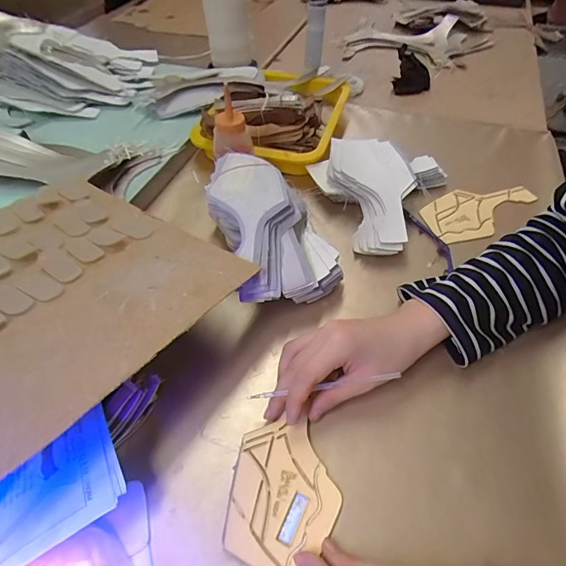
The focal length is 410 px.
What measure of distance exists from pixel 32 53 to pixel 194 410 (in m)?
0.63

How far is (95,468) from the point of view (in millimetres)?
288

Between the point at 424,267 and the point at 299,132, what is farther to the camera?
the point at 299,132

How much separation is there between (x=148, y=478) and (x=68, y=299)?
0.16 metres

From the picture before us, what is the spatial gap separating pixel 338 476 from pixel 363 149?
0.39 meters

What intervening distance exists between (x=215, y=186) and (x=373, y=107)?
1.328 ft

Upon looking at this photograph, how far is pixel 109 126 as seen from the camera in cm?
64.3

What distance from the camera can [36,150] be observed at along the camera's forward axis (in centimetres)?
55.4

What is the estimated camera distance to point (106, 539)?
11.53 inches

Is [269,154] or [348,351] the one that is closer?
[348,351]

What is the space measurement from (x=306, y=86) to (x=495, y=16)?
586 mm

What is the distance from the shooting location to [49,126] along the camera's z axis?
62.7 cm

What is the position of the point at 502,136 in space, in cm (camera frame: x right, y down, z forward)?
(34.3, -23.0, 63.5)

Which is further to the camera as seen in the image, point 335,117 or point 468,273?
point 335,117

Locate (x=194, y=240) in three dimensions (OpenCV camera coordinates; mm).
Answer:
(-87, -42, 399)

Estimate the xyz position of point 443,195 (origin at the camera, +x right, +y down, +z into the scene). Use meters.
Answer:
(0.214, -0.116, 0.541)

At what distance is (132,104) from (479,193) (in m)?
0.54

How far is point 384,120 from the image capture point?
0.67 m

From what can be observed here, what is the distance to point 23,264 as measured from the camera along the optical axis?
365 mm

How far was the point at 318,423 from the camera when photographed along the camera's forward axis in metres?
0.35

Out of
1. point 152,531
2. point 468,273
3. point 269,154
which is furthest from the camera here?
point 269,154

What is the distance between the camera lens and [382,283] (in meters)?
0.45

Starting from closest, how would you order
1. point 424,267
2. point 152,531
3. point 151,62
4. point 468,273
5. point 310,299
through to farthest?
point 152,531 < point 468,273 < point 310,299 < point 424,267 < point 151,62
